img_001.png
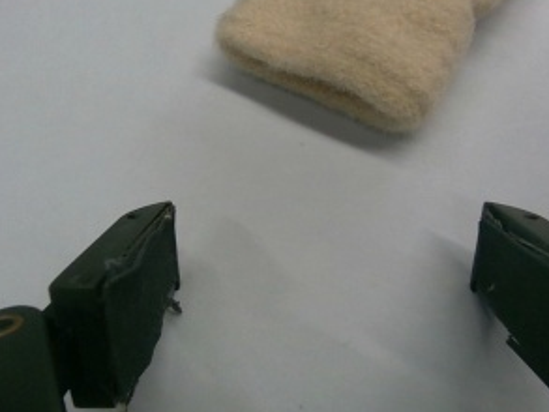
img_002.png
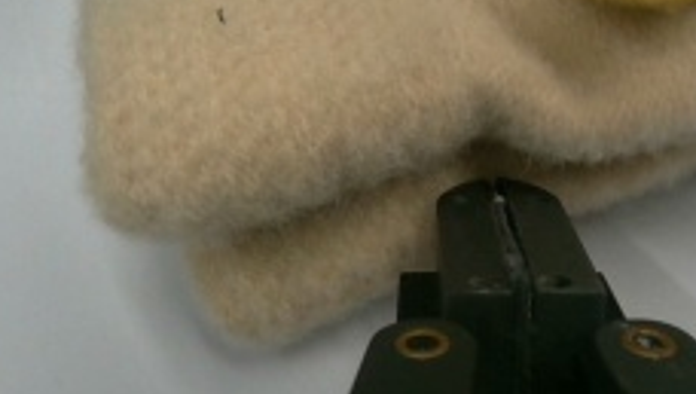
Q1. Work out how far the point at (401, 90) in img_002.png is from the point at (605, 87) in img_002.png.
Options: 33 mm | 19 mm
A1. 33 mm

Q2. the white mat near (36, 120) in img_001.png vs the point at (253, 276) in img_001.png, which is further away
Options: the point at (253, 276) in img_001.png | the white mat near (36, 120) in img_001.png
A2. the white mat near (36, 120) in img_001.png

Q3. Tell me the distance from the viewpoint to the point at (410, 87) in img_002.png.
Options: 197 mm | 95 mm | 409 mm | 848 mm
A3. 95 mm

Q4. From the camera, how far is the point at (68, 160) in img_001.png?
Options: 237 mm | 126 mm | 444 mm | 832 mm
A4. 126 mm

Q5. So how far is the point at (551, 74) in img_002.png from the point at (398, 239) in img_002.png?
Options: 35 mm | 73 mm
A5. 35 mm

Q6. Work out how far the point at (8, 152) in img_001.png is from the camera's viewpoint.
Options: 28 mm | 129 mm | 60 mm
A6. 129 mm

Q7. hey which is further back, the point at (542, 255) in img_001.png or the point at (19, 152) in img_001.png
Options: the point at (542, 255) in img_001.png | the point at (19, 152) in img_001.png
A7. the point at (19, 152) in img_001.png

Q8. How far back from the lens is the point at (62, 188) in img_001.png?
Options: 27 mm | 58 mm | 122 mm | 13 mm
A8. 122 mm

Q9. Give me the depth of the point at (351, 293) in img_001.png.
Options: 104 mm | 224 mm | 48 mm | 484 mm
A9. 104 mm

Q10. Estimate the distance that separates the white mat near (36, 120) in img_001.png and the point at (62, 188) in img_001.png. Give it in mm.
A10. 30 mm

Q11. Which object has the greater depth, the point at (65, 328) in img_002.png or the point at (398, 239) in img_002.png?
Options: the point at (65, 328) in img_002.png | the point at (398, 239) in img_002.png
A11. the point at (65, 328) in img_002.png

